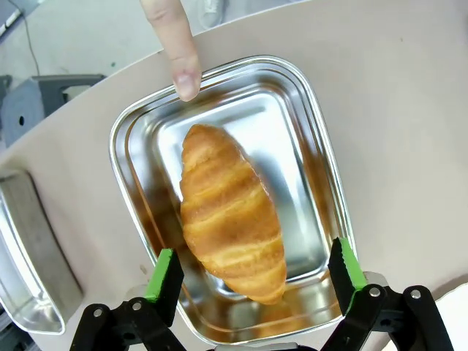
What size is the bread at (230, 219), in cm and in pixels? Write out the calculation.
True span ≈ 12.0 cm
Edges: (218, 129), (240, 293)
Apparent span = √((240 - 218)² + (293 - 129)²) = 165 px
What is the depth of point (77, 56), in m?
1.105
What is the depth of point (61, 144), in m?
0.215
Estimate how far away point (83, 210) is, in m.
0.227
